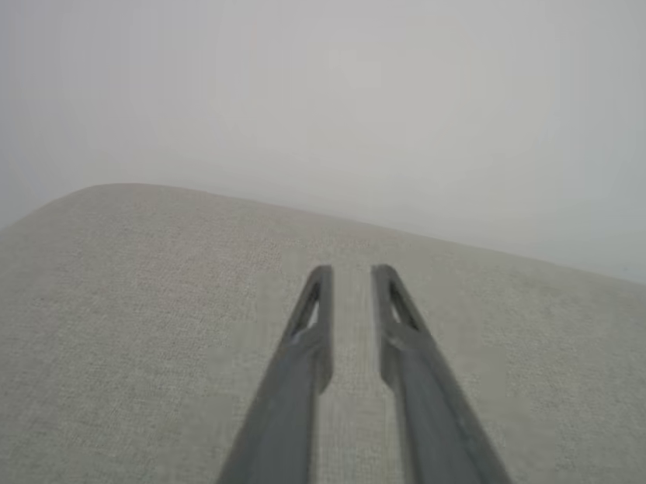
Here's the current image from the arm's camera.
| closest to lens, the spot at [206, 132] or the spot at [36, 299] | spot at [36, 299] |
| estimated depth of the spot at [547, 119] (centimeters) | 57.7 |
| the spot at [306, 225] camera depth (centimeters) | 45.6 |
| foreground pick, the spot at [346, 169] vs the spot at [11, 312] | spot at [11, 312] |
| the spot at [442, 249] depth from viewpoint (centimeters) | 45.2 |
| range the spot at [442, 249] to the spot at [306, 225] (centimeters) | 16.5 |
| spatial distance the spot at [346, 169] to the spot at [206, 132] (centimeters) | 23.7 |
